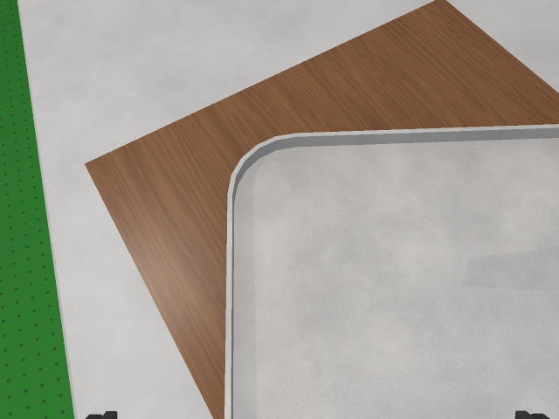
### Estimate how far from the lens the spot at pixel (178, 51) is.
A) 637 millimetres B) 911 millimetres C) 311 millimetres D) 445 millimetres
C

### Is it more than 100 millimetres from the camera to the spot at pixel (367, 155)?
A) Yes B) No
A

### Please tell me the depth of the tray located at (395, 275) as seen from the camera.
A) 137 millimetres B) 81 millimetres C) 230 millimetres D) 388 millimetres
C

### Tell me how far it is between the spot at pixel (178, 51) and the spot at pixel (509, 348).
A) 536 millimetres B) 1047 millimetres C) 275 millimetres
C

### Tell me the distance from the camera to the spot at pixel (424, 257).
A) 489 millimetres B) 235 millimetres
B

### For the spot at pixel (281, 401) and the spot at pixel (146, 78), which is farther from the camera?
A) the spot at pixel (146, 78) B) the spot at pixel (281, 401)
A

